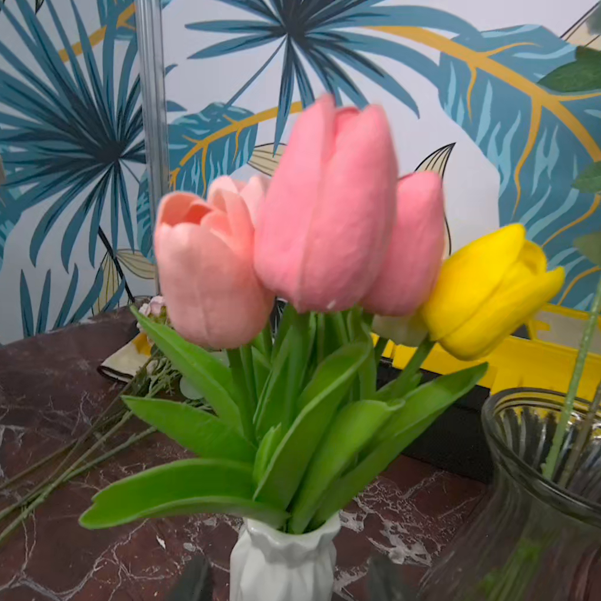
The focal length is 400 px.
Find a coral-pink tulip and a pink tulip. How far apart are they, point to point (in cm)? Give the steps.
Coral-pink tulip: pixel (216, 298), depth: about 10.7 cm
Pink tulip: pixel (326, 216), depth: about 8.6 cm
Offset across the image: about 3.1 cm
Depth offset = 10.7 - 8.6 = 2.1 cm
Total distance = sqrt(offset across the image^2 + depth offset^2) = sqrt(3.1^2 + 2.1^2) = 3.7 cm
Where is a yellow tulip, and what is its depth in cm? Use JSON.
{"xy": [495, 285], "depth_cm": 12.9}
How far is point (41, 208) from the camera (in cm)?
70.0
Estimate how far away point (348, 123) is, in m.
0.08
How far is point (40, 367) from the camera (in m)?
0.61
